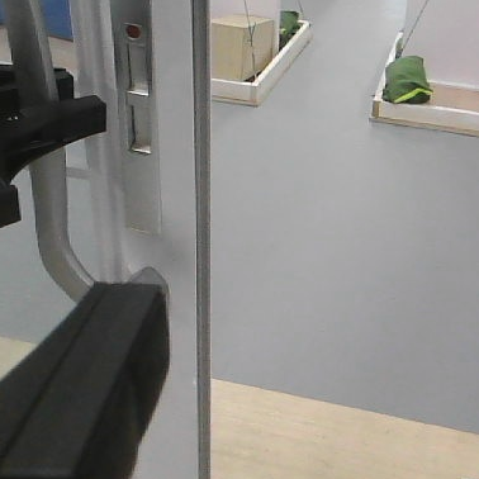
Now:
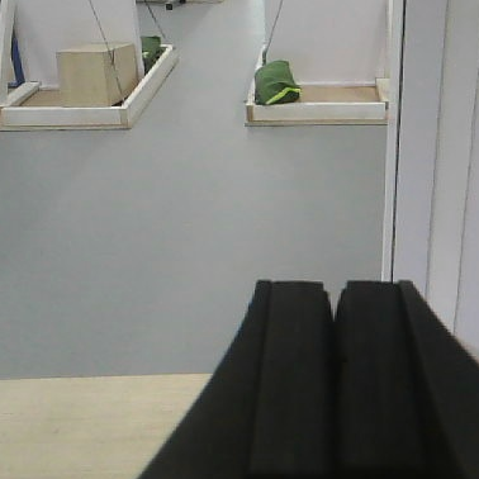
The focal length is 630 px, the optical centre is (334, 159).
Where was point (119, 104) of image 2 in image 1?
[251, 80]
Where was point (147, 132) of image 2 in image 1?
[274, 113]
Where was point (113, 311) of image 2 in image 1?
[220, 305]
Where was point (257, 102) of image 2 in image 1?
[385, 98]
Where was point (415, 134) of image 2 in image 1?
out of view
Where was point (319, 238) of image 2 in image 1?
[432, 264]
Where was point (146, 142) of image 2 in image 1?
[271, 124]
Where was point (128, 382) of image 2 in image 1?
[226, 390]
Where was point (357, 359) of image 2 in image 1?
on the gripper
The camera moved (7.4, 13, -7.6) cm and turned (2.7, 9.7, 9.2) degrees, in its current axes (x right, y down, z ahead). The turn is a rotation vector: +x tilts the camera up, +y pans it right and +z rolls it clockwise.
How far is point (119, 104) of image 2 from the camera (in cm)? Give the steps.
Match in image 1: (251, 80)
Lens distortion: small
Corrected for the turn = (251, 80) rotated by (-2.7, -9.7, -9.2) degrees = (130, 131)
Shift in y = 131 - 104 = 27 px
Pixels from centre = 131 - 159 = -28 px
Depth = (focal length * move down - pixels from centre * move ahead) / shift = (630 * 13 - (-28) * (-7.6)) / 27 = (8190 - 212.8) / 27 = 7977.2 / 27 = 295.5 cm
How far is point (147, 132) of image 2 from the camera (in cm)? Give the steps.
Match in image 1: (274, 113)
Lens distortion: small
Corrected for the turn = (274, 113) rotated by (-2.7, -9.7, -9.2) degrees = (160, 161)
Shift in y = 161 - 132 = 29 px
Pixels from centre = 161 - 159 = 2 px
Depth = (focal length * move down - pixels from centre * move ahead) / shift = (630 * 13 - 2 * (-7.6)) / 29 = (8190 - (-15.2)) / 29 = 8205.2 / 29 = 282.9 cm
